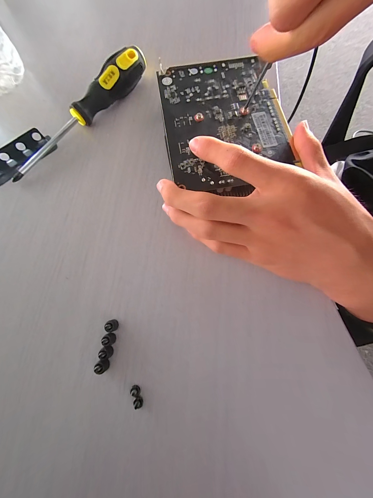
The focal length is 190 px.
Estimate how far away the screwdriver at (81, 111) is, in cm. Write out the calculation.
Opposite edges: (126, 47), (16, 181)
Actual size across the view ≈ 19.2 cm
Size in the image = √((126 - 16)² + (181 - 47)²) = 173 px
Distance from the camera = focal length × actual size / size in the image = 190 × 19.2 / 173 = 21.1 cm
